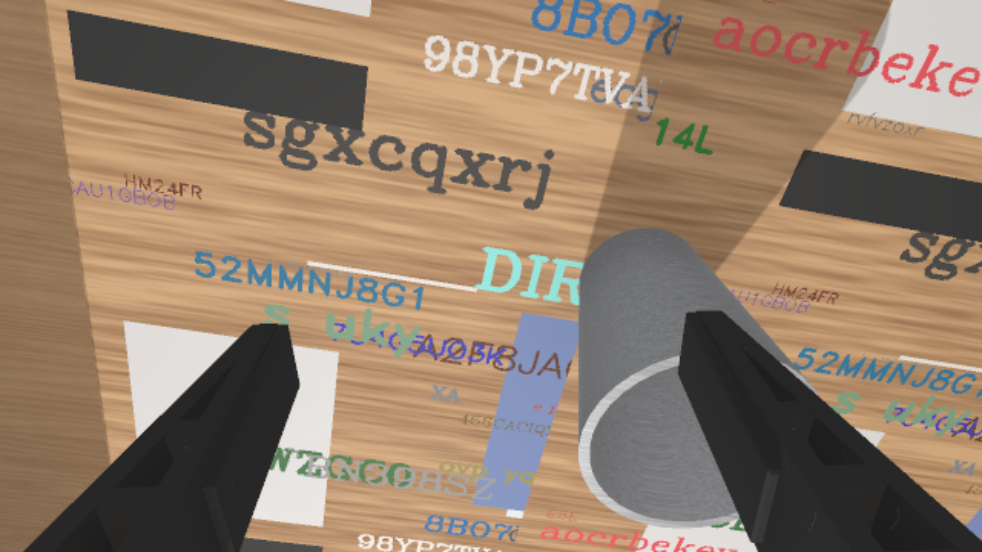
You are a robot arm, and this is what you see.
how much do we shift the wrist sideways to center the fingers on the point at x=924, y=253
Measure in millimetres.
164 mm to the right
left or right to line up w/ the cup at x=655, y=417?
Right
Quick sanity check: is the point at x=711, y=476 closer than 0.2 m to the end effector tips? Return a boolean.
True
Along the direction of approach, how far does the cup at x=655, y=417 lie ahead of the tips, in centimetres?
Around 8.5 cm
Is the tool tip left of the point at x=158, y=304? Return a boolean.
False
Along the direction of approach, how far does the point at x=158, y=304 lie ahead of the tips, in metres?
Around 0.134 m
